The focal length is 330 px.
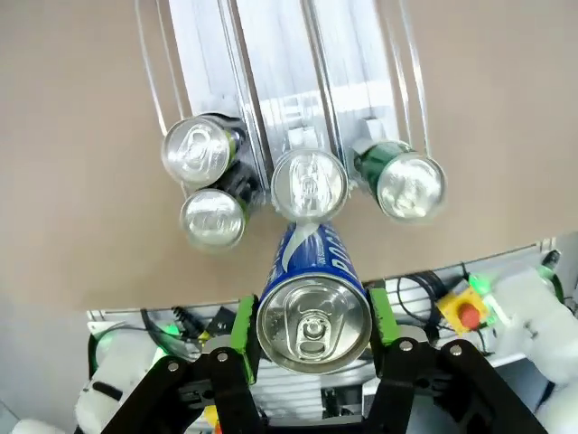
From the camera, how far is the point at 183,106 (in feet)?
1.10

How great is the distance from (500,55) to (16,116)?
0.65 m

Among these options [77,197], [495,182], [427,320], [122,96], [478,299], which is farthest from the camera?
[427,320]

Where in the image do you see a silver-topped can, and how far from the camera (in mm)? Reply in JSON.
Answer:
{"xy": [309, 185], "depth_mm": 213}

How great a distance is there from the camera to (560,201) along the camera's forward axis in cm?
35.7

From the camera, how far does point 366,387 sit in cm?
62.2

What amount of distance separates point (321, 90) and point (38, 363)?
1665 millimetres

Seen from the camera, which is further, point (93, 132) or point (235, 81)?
point (93, 132)

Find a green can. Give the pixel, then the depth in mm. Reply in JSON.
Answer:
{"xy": [408, 183], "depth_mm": 217}

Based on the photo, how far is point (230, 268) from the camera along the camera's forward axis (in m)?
0.41

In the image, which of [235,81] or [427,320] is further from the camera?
[427,320]

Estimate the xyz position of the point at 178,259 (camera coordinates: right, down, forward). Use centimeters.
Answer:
(-14.3, 5.0, 40.8)

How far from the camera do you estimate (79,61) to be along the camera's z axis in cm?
31.3

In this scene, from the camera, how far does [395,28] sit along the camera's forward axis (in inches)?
11.60

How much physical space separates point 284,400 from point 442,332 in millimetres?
395

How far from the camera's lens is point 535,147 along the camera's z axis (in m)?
0.33

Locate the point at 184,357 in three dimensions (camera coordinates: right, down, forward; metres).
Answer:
(-0.217, 0.285, 0.622)

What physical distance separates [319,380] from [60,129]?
0.68m

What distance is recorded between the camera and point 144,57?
31.4 cm
